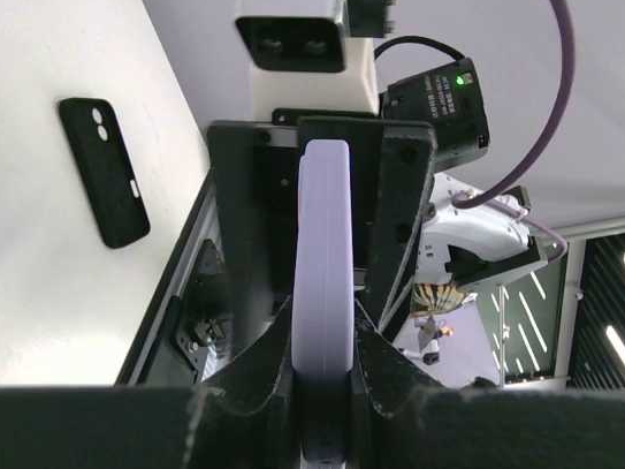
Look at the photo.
<question>what depth is the lilac case located at [325, 258] at
Measure in cm. Tell me briefly.</question>
<answer>Around 9.7 cm.</answer>
<question>Checking: how far is pixel [17, 63] from my camera right now? Measure in cm. Tell me briefly.</question>
<answer>About 38.8 cm from the camera.</answer>
<question>Say the depth of pixel [44, 214]. Measure in cm. Tell me briefly.</question>
<answer>About 38.2 cm from the camera.</answer>
<question>Pixel [363, 193] to pixel [44, 214], how far? Measure in cm. Tell me briefly.</question>
<answer>Straight line: 30.6 cm.</answer>
<question>Distance of pixel [363, 193] from the lens? Measure in cm. Tell me briefly.</question>
<answer>Around 20.0 cm.</answer>
